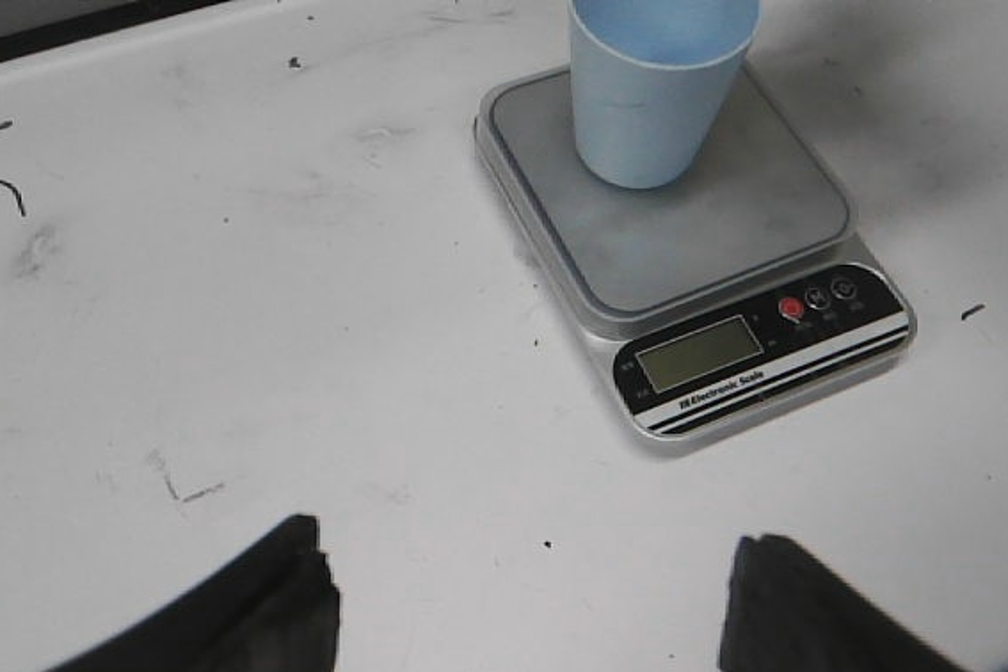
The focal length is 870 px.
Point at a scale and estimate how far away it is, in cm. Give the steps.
Location: (728, 297)
Opposite edges: (560, 299), (818, 160)
Apparent size = √((818 − 560)² + (299 − 160)²) = 293 px
Physical size ≈ 14.3 cm
Distance from the camera = focal length × physical size ÷ apparent size = 870 × 14.3 ÷ 293 = 42.5 cm
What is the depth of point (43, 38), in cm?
47.2
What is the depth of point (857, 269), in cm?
40.9
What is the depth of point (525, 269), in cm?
42.3
